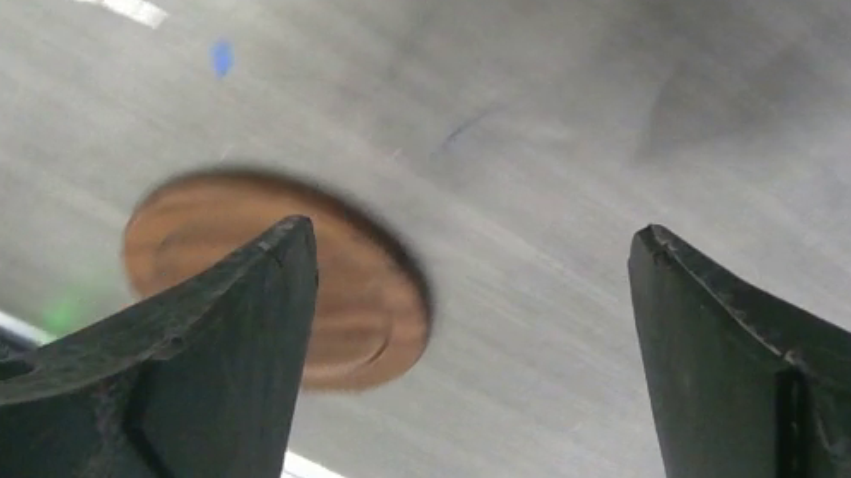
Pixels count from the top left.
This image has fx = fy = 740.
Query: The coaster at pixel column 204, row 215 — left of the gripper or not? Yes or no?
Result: yes
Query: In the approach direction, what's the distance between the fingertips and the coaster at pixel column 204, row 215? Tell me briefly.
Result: Estimated 2.9 centimeters.
